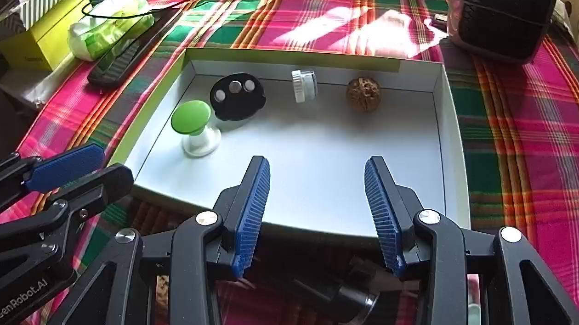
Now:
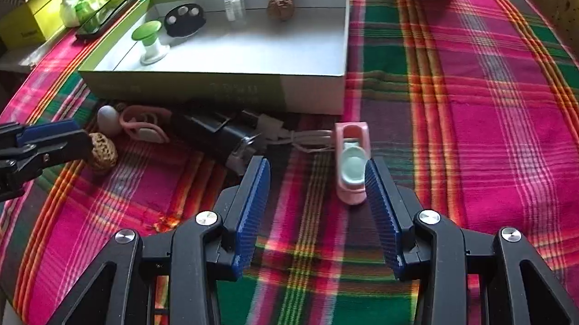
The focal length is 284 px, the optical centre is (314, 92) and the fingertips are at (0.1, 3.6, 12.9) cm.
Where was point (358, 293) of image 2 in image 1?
out of view
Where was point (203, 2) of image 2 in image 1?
[259, 70]
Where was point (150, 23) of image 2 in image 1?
[195, 103]
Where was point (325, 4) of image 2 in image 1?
[411, 86]
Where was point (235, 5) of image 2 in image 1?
[308, 87]
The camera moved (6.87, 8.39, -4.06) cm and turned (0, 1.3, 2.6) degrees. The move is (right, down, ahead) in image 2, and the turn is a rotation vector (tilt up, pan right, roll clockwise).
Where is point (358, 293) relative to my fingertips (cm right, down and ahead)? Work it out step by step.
In image 1: out of view, so can't triangulate
Estimated depth ~ 11.1 cm
Right of the camera ~ 2.1 cm
Down from the camera ~ 9.7 cm
From the fingertips = (right, down, depth) - fingertips = (2.1, 9.7, 11.1) - (0.1, 3.6, 12.9) = (2.0, 6.1, -1.8) cm
Between the fingers? no
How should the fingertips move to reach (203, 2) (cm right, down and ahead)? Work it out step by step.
In image 1: (259, 70)
Lens distortion: too large to triangulate
Estimated depth ~ 29.8 cm
Right of the camera ~ -12.8 cm
Down from the camera ~ -10.5 cm
From the fingertips = (right, down, depth) - fingertips = (-12.8, -10.5, 29.8) - (0.1, 3.6, 12.9) = (-12.9, -14.1, 16.9) cm
Between the fingers? no
